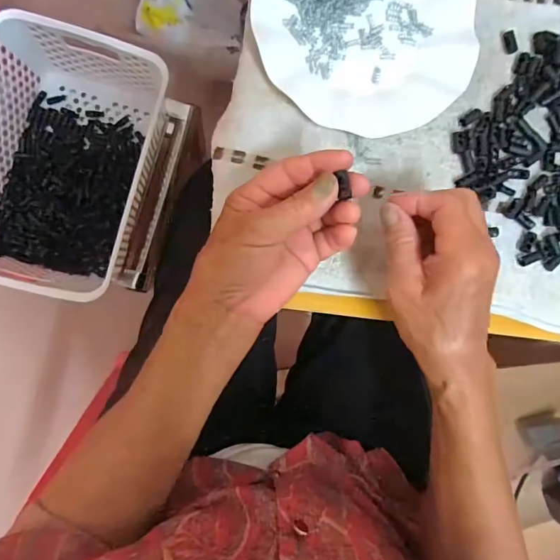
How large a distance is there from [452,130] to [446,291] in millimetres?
177

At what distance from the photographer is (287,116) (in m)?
0.336

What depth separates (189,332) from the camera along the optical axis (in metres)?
0.280

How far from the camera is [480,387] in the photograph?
0.925 feet

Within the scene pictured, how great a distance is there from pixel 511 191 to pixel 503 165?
0.079ft

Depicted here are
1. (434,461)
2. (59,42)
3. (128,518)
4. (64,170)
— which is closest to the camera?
(128,518)

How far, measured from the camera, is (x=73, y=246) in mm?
566

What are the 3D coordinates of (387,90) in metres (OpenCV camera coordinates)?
(0.091, -0.160, 0.341)

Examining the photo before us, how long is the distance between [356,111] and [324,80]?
37 millimetres

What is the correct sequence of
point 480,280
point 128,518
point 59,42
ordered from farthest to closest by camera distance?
point 59,42 → point 128,518 → point 480,280

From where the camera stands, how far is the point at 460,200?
0.275 m

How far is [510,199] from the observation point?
362 mm

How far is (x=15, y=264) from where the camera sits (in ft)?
1.775

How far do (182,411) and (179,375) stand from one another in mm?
26

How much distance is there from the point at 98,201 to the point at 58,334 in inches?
13.59

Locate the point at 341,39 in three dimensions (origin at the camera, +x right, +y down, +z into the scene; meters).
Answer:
(0.051, -0.202, 0.337)

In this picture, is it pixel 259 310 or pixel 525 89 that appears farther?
pixel 525 89

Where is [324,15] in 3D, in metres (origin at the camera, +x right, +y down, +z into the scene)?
(0.037, -0.219, 0.332)

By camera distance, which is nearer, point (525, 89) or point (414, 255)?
point (414, 255)

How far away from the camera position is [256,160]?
1.094 ft

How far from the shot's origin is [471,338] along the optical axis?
272mm

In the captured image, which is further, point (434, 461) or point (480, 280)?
point (434, 461)

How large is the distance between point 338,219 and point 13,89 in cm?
50.7
